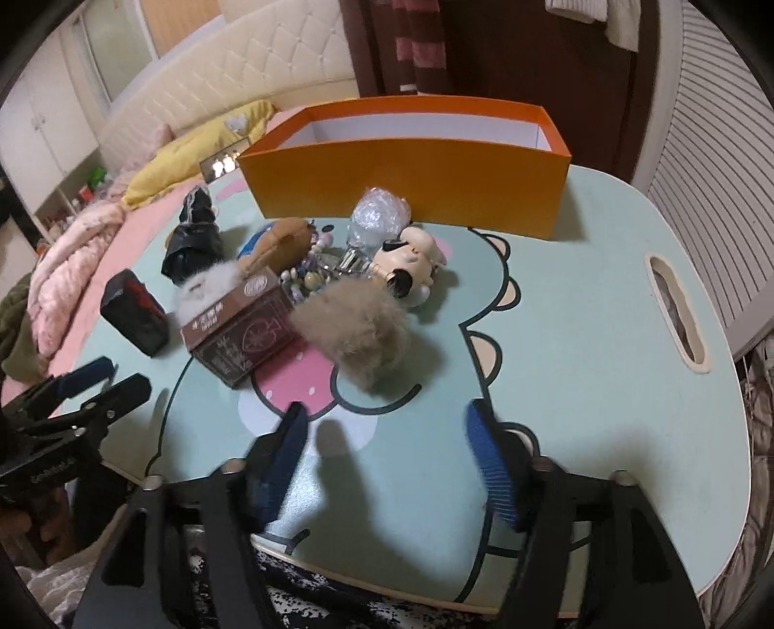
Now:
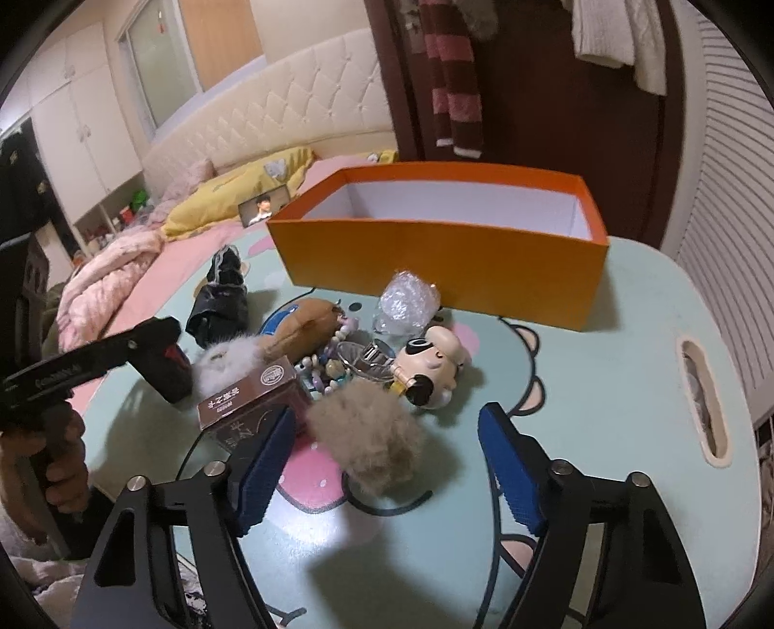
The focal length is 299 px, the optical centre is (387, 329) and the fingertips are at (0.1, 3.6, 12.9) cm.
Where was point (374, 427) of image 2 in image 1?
[359, 309]
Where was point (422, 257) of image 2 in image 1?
[391, 176]
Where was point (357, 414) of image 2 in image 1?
[341, 303]
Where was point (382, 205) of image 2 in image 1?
[348, 135]
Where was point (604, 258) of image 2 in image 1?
[567, 171]
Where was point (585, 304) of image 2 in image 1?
[550, 214]
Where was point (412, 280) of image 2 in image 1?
[384, 194]
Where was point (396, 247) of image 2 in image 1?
[366, 167]
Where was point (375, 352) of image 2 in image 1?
[352, 258]
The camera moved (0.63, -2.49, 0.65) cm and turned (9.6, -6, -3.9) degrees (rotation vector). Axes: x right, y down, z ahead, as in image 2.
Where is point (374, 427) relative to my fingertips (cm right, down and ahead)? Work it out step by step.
Match in image 1: (359, 309)
Lens distortion: small
Without the rotation = (359, 309) rotated by (-9.6, 6, 3.9) degrees = (390, 358)
Shift in y = 358 − 427 = -69 px
Pixels from centre = 358 − 329 = 29 px
Depth = (focal length × move down − pixels from centre × move ahead) ÷ shift = (299 × (-2.49) − 29 × 0.65) ÷ (-69) = (-744.51 − 18.85) ÷ (-69) = -763.36 ÷ (-69) = 11.1 cm
Right of the camera ≈ -0.5 cm
Down from the camera ≈ 3.8 cm
From the fingertips = (right, down, depth) − fingertips = (-0.5, 3.8, 11.1) − (0.1, 3.6, 12.9) = (-0.6, 0.2, -1.8) cm
Would closing now pinch that exact spot? yes
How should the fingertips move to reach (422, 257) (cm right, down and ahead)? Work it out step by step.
Match in image 1: (391, 176)
Lens distortion: too large to triangulate
Depth ≈ 18.1 cm
Right of the camera = (x − centre x) × depth ÷ focal length = (422 − 387) × 18.1 ÷ 299 = 2.1 cm
Down from the camera = (y − centre y) × depth ÷ focal length = (257 − 329) × 18.1 ÷ 299 = -4.4 cm
From the fingertips = (right, down, depth) − fingertips = (2.1, -4.4, 18.1) − (0.1, 3.6, 12.9) = (2.0, -8.0, 5.2) cm
Would closing now pinch that exact spot? no
